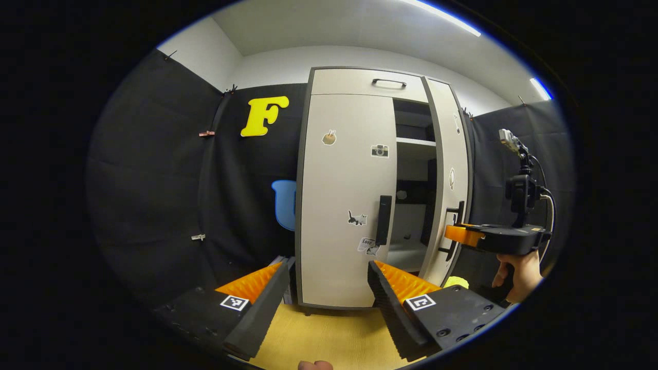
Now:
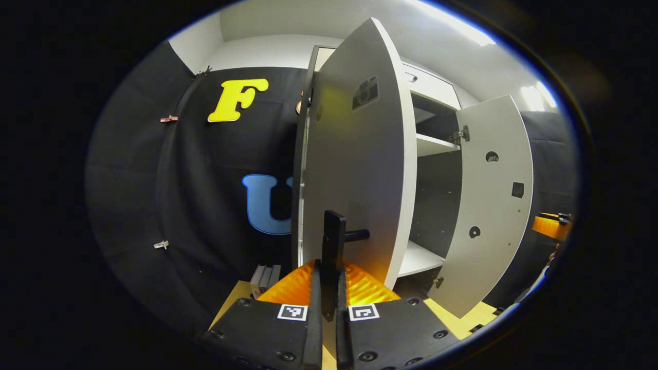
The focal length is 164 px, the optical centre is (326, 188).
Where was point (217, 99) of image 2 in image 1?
[246, 116]
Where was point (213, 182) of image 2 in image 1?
[247, 185]
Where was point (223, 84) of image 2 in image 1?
[250, 102]
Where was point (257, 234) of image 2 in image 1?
[283, 230]
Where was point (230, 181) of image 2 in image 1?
[261, 185]
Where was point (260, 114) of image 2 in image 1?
[285, 129]
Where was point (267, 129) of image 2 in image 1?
[290, 142]
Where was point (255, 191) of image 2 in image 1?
[281, 194]
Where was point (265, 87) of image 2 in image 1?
[286, 104]
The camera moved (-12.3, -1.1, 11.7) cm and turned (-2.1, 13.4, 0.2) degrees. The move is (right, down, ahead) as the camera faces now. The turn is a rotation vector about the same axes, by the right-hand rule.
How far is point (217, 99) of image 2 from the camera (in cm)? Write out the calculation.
In image 1: (246, 116)
Lens distortion: too large to triangulate
Estimated depth ≈ 58.3 cm
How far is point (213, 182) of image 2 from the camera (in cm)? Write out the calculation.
In image 1: (247, 185)
Lens distortion: too large to triangulate
Estimated depth ≈ 61.7 cm
